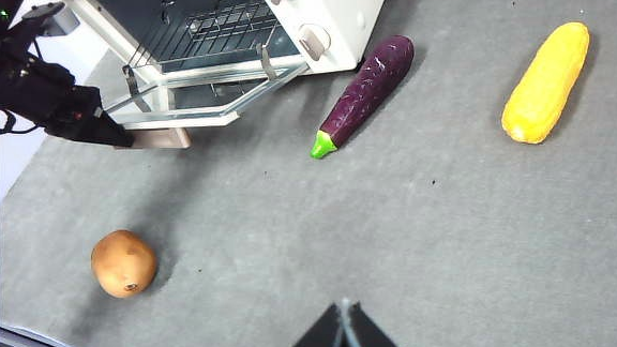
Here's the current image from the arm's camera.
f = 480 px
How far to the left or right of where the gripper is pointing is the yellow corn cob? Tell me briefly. That's 6.7 inches to the right.
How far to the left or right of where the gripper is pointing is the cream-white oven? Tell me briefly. That's 0.7 inches to the left.
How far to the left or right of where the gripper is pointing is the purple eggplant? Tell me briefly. That's 0.6 inches to the right.
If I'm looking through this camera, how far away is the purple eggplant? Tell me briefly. 20.7 inches, roughly.
